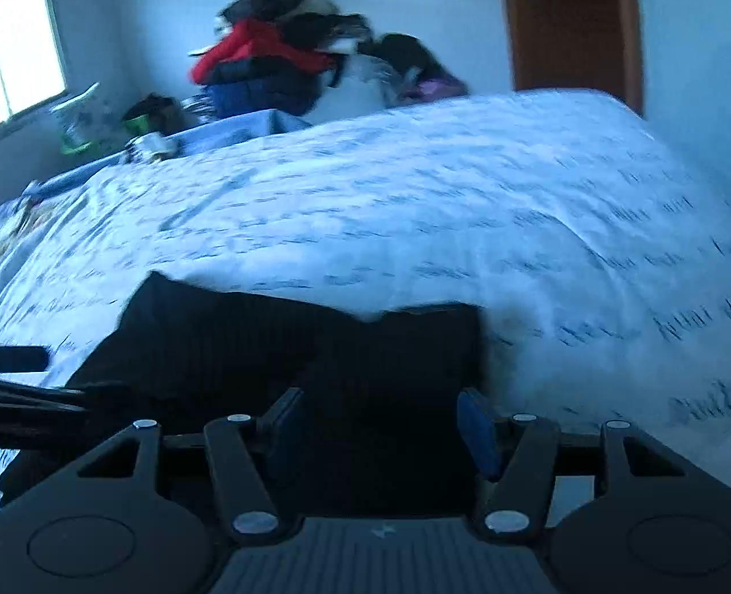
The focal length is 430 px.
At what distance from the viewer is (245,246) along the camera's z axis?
0.400 meters

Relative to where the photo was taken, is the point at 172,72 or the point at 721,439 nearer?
the point at 721,439

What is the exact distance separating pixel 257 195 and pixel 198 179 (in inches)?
9.14

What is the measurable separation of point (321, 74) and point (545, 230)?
1.991 meters

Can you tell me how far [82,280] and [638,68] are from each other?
5.286ft

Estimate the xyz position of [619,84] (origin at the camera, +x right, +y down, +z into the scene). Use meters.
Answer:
(1.477, -1.258, 1.948)

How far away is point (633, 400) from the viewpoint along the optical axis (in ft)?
0.548

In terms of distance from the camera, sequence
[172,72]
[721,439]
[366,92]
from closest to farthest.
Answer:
[721,439] → [366,92] → [172,72]

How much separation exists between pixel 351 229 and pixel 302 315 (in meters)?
0.145

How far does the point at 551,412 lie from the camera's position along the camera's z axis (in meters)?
0.178

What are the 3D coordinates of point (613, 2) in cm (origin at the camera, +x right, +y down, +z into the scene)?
(138.3, -168.4, 167.2)

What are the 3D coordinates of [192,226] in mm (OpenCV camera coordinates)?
(-214, -86, 492)

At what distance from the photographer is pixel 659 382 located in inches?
6.64

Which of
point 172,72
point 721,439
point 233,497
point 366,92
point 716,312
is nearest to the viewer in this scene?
point 233,497

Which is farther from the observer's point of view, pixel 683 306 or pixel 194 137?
pixel 194 137

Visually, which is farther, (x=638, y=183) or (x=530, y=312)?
(x=638, y=183)

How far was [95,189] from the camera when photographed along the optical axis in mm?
868

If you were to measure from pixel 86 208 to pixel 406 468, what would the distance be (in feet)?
2.986

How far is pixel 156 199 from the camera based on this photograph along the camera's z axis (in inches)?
25.75

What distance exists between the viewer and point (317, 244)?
37.0 centimetres

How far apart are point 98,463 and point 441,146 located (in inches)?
20.63

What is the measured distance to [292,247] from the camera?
375mm

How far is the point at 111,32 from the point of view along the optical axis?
2302mm
